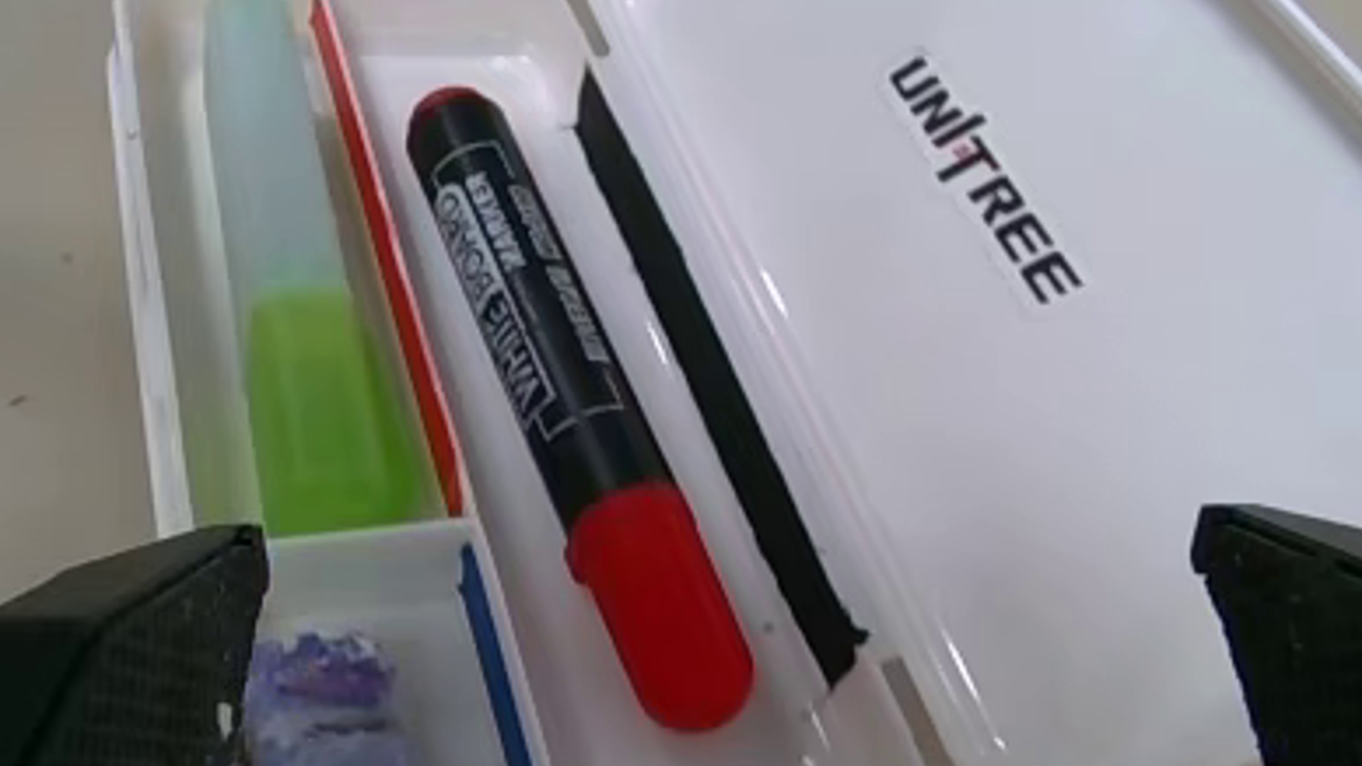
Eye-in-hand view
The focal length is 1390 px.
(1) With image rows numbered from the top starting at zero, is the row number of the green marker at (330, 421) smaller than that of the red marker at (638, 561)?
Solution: yes
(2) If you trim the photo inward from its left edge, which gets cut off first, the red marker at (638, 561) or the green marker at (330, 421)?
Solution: the green marker
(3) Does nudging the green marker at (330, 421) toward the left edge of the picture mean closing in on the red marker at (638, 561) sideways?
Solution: no
